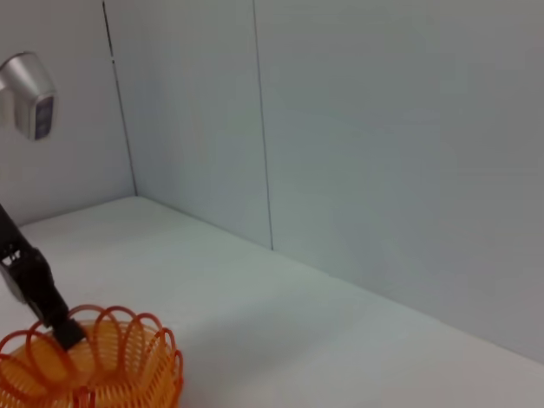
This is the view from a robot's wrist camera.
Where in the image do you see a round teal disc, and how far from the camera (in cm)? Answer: I don't see any round teal disc in this image.
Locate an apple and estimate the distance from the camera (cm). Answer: I'd need a view that shows the apple, and this one doesn't.
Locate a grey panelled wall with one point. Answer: [360, 127]
